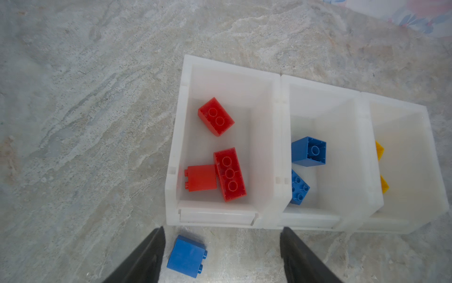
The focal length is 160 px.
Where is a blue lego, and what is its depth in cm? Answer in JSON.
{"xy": [189, 252], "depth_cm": 19.4}
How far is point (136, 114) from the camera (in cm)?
23.3
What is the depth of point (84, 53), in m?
0.237
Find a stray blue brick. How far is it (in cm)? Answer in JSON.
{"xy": [300, 188], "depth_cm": 23.3}
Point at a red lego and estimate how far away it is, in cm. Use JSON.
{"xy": [212, 113], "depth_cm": 23.6}
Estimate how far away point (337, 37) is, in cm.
34.6
